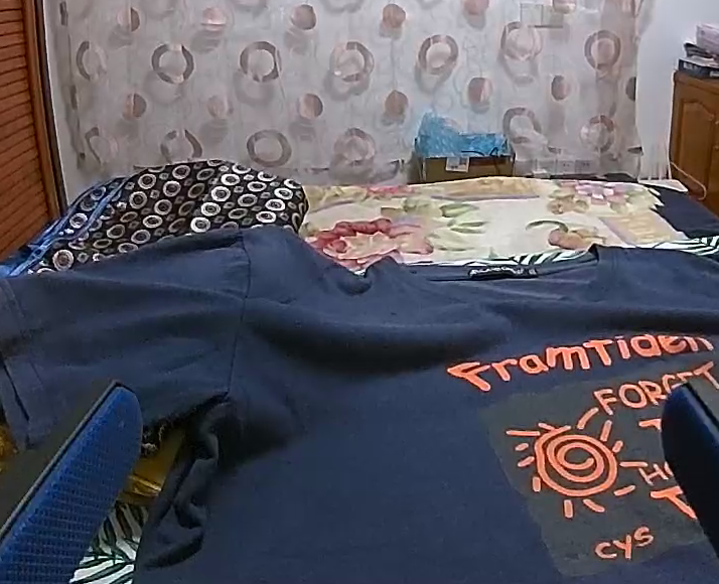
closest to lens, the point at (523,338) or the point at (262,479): The point at (262,479)
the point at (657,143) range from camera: 2.184 metres
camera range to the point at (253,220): 0.459 metres
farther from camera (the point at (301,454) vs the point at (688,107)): The point at (688,107)
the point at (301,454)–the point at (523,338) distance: 0.186 metres
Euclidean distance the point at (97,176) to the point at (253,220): 1.976 metres
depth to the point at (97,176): 2.176 metres
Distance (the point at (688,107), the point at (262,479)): 2.290 metres
